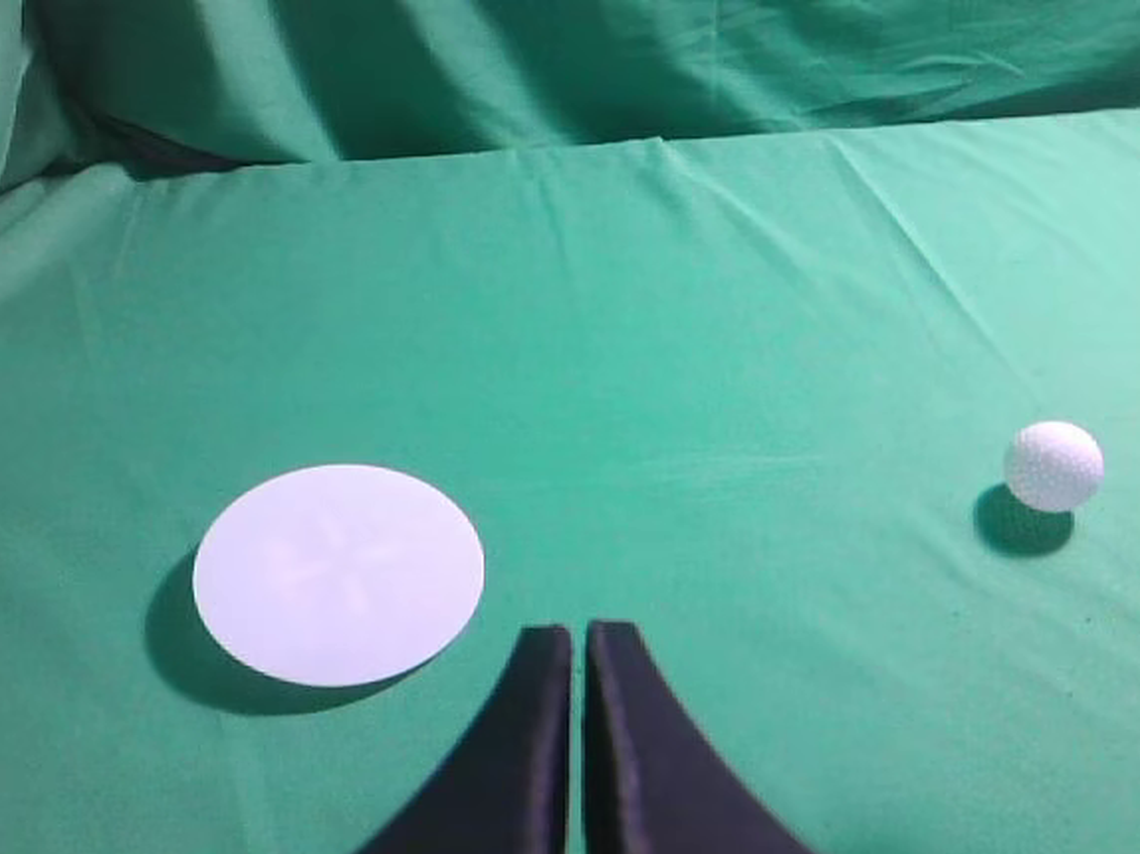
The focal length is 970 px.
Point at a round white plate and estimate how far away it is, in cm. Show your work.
Location: (338, 573)
Edges: (195, 576), (482, 576)
Size in pixels = 482 − 195 = 287 px
Physical size ≈ 11.6 cm
Distance = focal length × physical size ÷ size in pixels = 970 × 11.6 ÷ 287 = 39.2 cm
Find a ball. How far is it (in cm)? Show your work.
Location: (1051, 456)
Edges: (1054, 423), (1054, 512)
Size in pixels = 512 − 423 = 89 px
Physical size ≈ 3.9 cm
Distance = focal length × physical size ÷ size in pixels = 970 × 3.9 ÷ 89 = 42.5 cm
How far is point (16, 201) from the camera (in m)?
0.653
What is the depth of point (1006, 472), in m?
0.439
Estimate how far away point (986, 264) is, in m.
0.597
